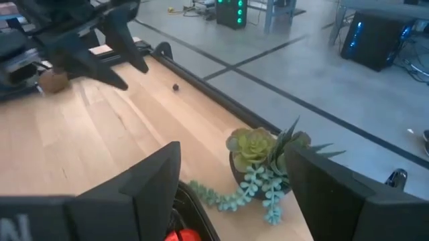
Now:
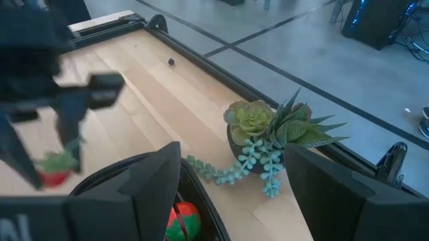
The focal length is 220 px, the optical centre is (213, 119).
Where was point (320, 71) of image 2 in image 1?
[321, 92]
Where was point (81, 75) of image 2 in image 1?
[89, 99]
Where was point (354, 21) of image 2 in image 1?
[352, 44]
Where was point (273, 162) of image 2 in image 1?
[275, 189]
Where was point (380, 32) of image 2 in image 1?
[378, 54]
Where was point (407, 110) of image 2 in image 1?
[410, 130]
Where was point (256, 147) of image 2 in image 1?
[257, 174]
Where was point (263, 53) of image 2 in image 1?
[265, 75]
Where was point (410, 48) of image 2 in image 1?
[408, 70]
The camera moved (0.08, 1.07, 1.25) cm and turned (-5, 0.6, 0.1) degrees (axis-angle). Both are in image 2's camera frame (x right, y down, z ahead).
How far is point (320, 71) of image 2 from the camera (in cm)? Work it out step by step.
Match in image 1: (321, 92)
Lens distortion: small
Without the rotation = (321, 92) rotated by (5, -0.6, -0.1) degrees = (320, 72)
Disparity in y = 72 - 71 = 1 px, too small to triangulate
Depth by eye ≈ 189.9 cm
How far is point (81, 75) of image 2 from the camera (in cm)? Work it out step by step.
Match in image 1: (89, 99)
Lens distortion: small
Without the rotation = (89, 99) rotated by (5, -0.6, -0.1) degrees = (84, 79)
Disparity in y = 79 - 75 = 4 px, too small to triangulate
Depth by eye ≈ 50.8 cm
